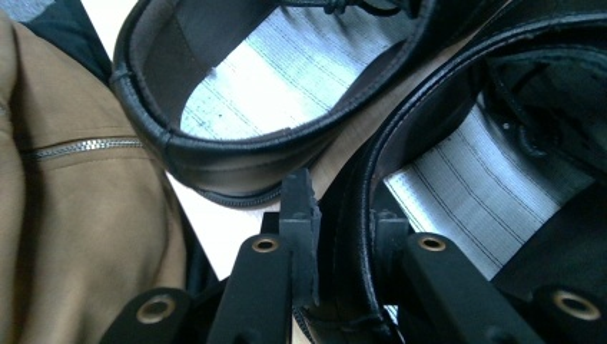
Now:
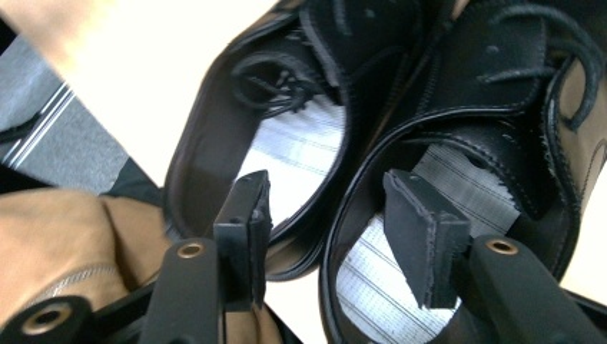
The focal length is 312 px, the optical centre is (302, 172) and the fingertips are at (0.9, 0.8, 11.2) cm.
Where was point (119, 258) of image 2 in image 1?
[16, 102]
